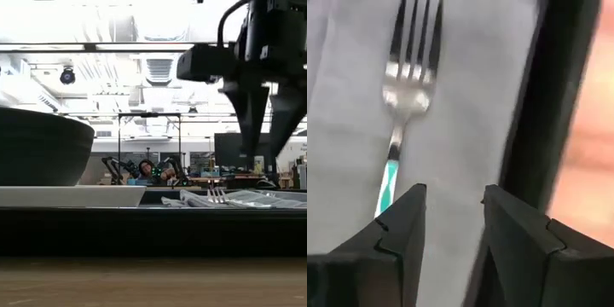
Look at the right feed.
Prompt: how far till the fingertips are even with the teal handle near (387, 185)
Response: 4.5 centimeters.

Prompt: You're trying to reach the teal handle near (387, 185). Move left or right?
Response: Left.

